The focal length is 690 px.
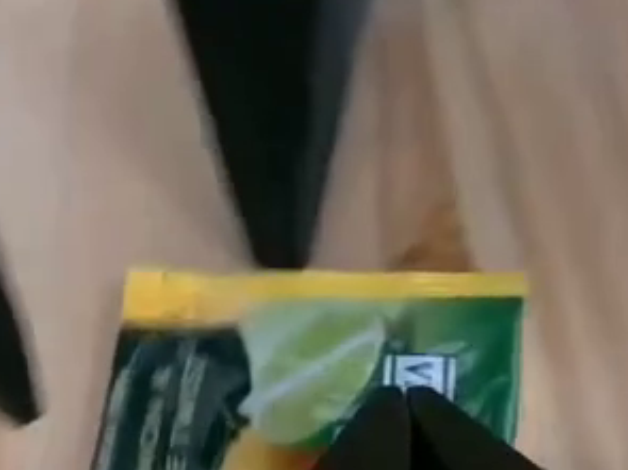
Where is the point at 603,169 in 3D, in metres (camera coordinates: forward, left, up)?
(0.108, -0.046, 0.010)

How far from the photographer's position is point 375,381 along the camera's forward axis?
0.10m

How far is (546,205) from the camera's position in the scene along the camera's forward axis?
4.27 inches

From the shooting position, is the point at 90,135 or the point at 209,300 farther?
the point at 90,135

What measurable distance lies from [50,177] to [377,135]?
0.07 metres

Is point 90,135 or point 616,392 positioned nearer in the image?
point 616,392

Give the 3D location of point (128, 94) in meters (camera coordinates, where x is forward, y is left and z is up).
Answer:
(0.143, 0.037, 0.028)

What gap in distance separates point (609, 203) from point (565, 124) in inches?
0.63

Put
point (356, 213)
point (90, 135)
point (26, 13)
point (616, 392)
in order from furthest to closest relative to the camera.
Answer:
1. point (26, 13)
2. point (90, 135)
3. point (356, 213)
4. point (616, 392)

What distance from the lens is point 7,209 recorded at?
0.14 metres

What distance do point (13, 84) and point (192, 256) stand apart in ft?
0.21

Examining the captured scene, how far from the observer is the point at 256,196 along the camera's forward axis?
0.12 meters

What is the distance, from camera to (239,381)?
0.366ft

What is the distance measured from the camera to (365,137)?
0.12 m

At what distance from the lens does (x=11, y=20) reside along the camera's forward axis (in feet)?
0.53

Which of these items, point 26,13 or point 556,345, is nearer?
point 556,345

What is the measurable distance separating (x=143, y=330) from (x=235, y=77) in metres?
0.05

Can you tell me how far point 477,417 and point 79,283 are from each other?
7.6cm

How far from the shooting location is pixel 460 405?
0.10 metres

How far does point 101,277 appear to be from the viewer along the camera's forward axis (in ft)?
0.42

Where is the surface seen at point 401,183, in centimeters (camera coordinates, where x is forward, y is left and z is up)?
(11.7, -1.5, 0.9)

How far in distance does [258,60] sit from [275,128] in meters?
0.01

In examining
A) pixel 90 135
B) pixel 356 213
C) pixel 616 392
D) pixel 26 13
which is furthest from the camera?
pixel 26 13
